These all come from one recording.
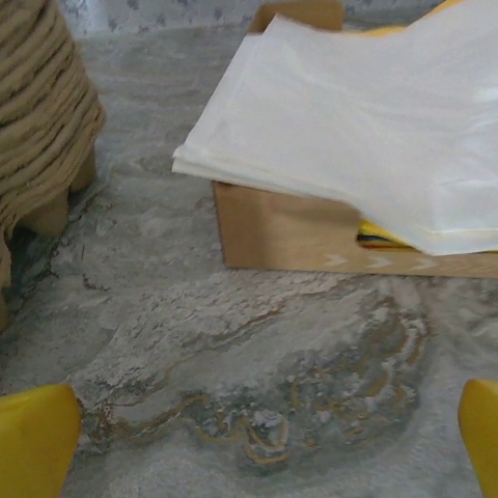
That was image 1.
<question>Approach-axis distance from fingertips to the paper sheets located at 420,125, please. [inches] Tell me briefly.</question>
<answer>Looks like 6.1 in.</answer>
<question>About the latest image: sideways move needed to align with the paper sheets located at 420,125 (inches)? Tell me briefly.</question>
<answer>Around 3.2 in to the right.</answer>
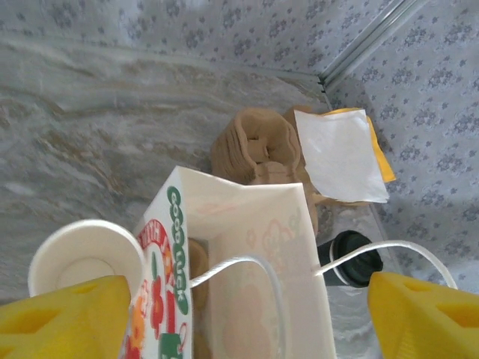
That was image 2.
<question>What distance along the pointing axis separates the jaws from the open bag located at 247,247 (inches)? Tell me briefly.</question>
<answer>7.4 in in the pointing direction.</answer>
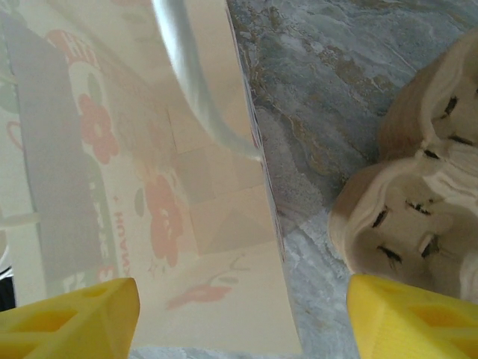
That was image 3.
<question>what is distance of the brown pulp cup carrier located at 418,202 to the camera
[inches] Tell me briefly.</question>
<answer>About 9.7 in.</answer>
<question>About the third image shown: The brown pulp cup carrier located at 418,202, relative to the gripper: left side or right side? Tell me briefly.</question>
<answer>Right, no doubt.</answer>
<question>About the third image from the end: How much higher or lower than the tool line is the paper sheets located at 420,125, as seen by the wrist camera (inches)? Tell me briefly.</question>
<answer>Offset is 1.6 in up.</answer>
